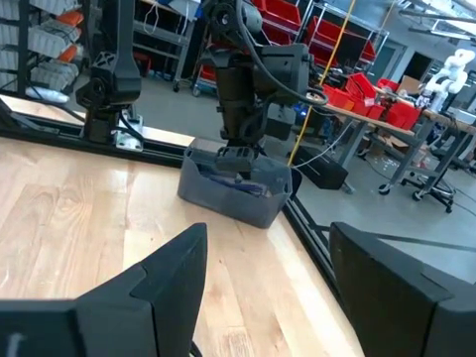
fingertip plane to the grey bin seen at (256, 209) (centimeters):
38.4
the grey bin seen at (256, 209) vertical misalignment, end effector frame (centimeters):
down by 17.7
